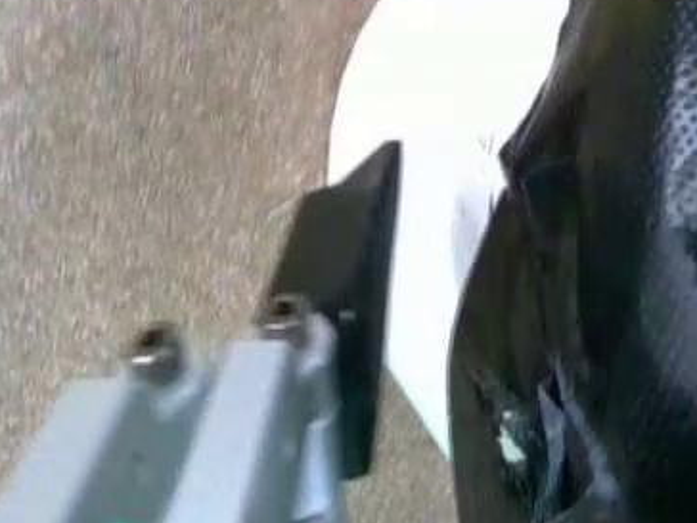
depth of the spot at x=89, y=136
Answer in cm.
29.3 cm.
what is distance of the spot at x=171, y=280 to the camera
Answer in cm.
31.0 cm.
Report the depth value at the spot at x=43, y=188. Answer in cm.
28.9 cm.
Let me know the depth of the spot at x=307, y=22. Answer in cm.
31.8 cm.
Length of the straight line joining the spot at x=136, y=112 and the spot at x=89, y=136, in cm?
2.1 cm.
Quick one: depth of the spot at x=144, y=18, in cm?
29.4 cm.
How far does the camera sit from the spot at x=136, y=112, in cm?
29.8 cm.
